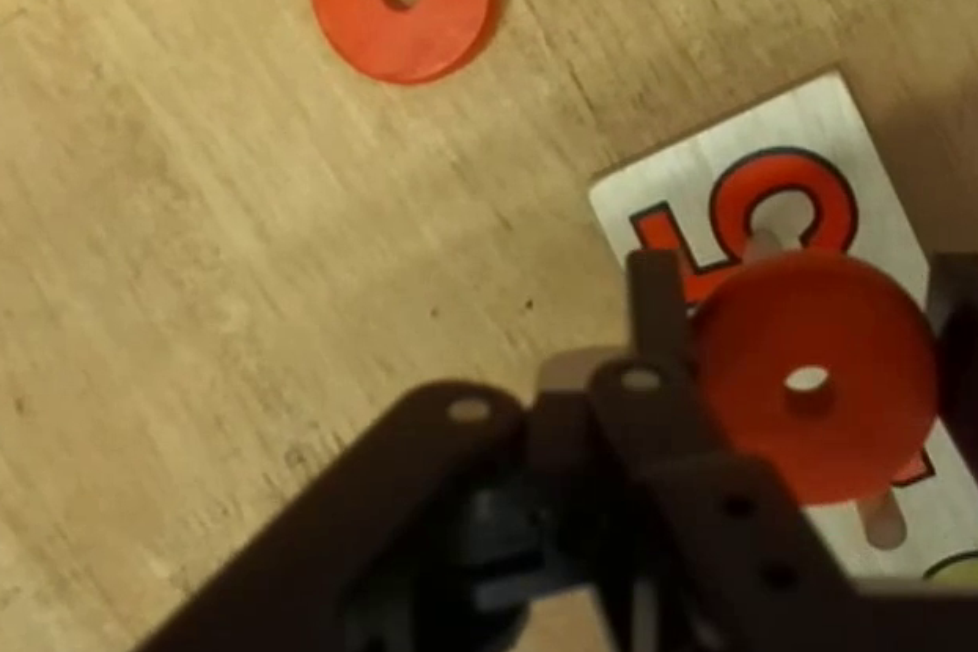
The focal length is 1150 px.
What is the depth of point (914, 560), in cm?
23.6
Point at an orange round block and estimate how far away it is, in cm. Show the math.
Position in the image: (808, 324)
Edge pixels: (721, 283), (917, 451)
Span in the image = √((917 - 721)² + (451 - 283)²) = 258 px
Real span ≈ 3.5 cm
Depth = focal length · real span / span in the image = 1150 · 3.5 / 258 = 15.6 cm
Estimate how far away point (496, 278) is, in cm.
24.0
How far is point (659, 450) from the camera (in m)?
0.112
